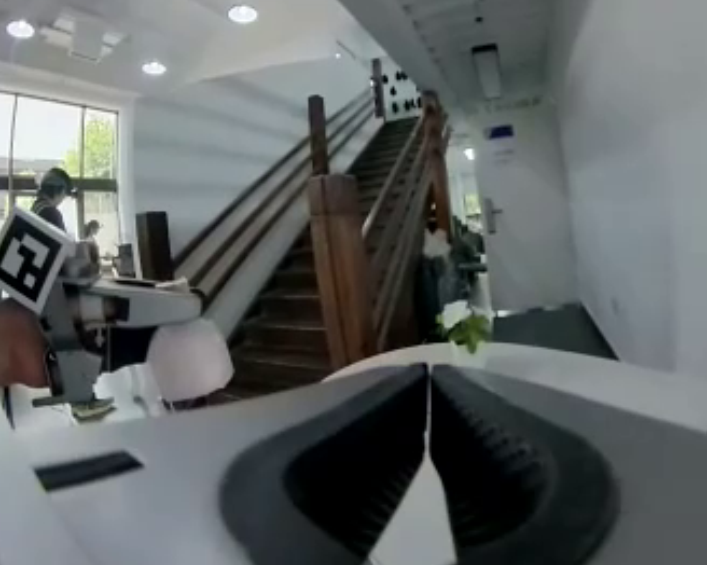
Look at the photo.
pixel column 645, row 76 observed depth:
0.69 metres
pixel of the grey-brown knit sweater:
no grey-brown knit sweater visible
farther of pixel column 251, row 205 and pixel column 300, row 346:
pixel column 251, row 205
